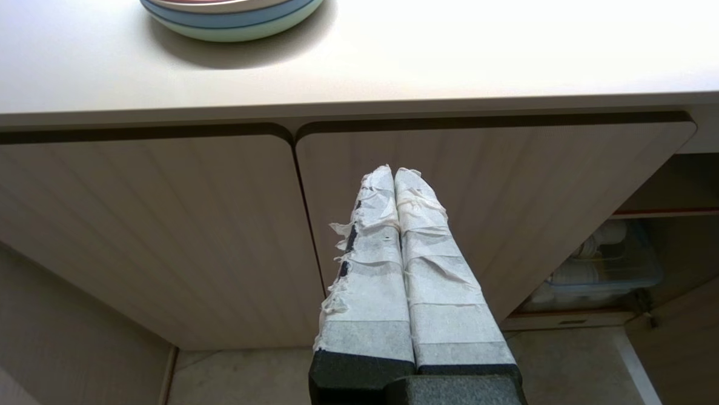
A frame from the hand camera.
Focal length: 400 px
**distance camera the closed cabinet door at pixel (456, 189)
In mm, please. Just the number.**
467

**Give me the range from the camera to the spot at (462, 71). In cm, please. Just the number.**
37.5

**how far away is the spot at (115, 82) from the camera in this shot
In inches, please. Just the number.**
14.4

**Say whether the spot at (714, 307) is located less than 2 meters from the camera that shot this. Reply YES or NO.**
YES

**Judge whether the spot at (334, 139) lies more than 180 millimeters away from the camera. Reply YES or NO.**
YES

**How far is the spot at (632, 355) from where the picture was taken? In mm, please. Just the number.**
1084

